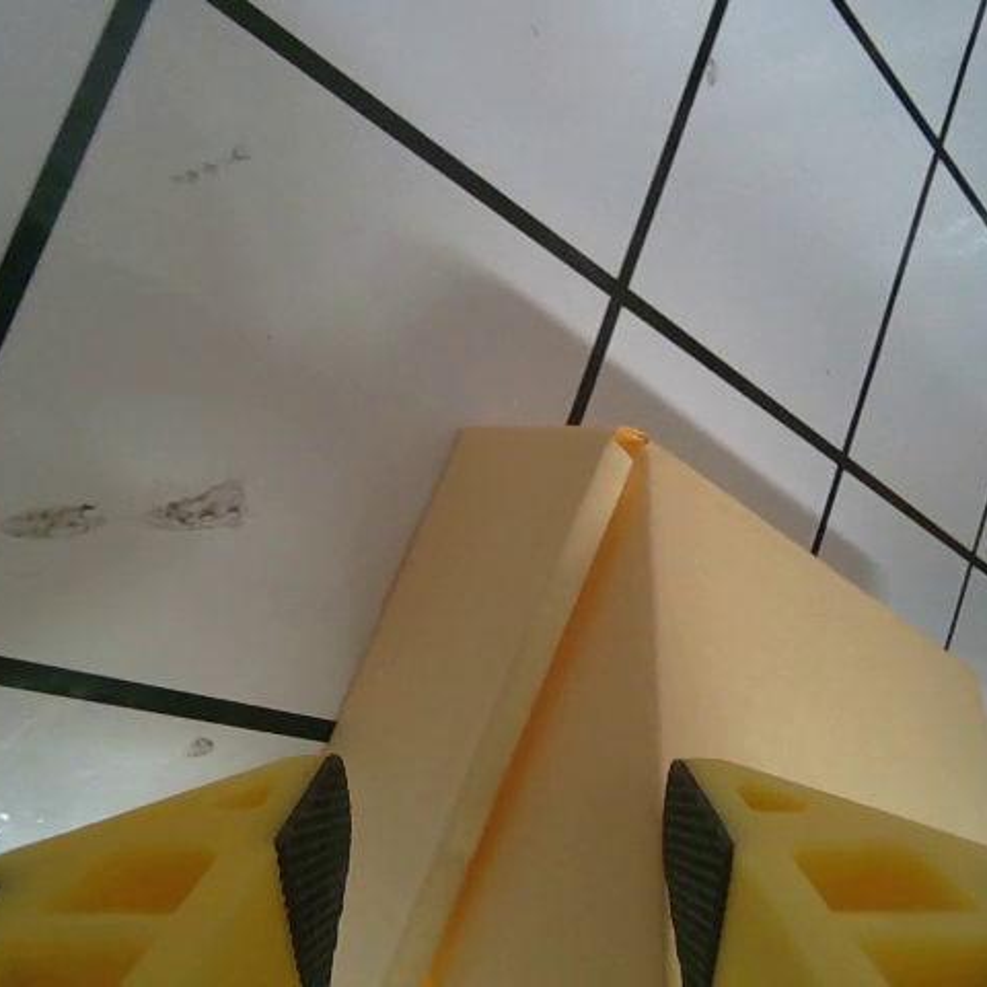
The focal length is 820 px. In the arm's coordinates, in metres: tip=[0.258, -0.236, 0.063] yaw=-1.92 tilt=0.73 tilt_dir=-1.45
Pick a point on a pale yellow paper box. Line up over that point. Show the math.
Pale yellow paper box: pixel (595, 622)
Spot straight below the gripper: (296, 662)
Offset right in the picture ≈ 0.024 m
Offset up in the picture ≈ 0.014 m
Picture right, in the arm's axes = (cos(yaw), sin(yaw)) = (cos(-1.92), sin(-1.92)) = (-0.342, -0.940)
Picture up, in the arm's axes = (-sin(yaw), cos(yaw)) = (0.940, -0.342)
Move = offset right × picture right + offset up × picture up = 0.024 × (-0.342, -0.940) + 0.014 × (0.940, -0.342) = (0.005, -0.027) m
New position = tip + move = (0.258, -0.236) + (0.005, -0.027) = (0.263, -0.263) m
Distance to move = √(0.005² + (-0.027)²) = 0.027 m
Lined up before the move (within 0.02 m)? 0.027 ≥ 0.02, so no
